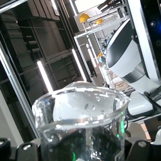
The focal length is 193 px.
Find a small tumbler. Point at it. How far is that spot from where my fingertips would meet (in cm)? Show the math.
Where the fingertips would meet: pixel (90, 125), depth ≈ 16.4 cm
Small tumbler: pixel (79, 127), depth ≈ 9.8 cm
Ahead = object depth − fingertip depth = 9.8 − 16.4 = -6.6 cm
Right of the fingertips ≈ -0.1 cm
Down from the fingertips ≈ -2.3 cm
Straight-line distance = √(ahead² + right² + down²) = √((-6.6)² + (-0.1)² + (-2.3)²) = 7.0 cm
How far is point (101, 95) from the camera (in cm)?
12.9
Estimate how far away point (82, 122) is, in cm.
10.0
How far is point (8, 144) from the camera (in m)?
0.10
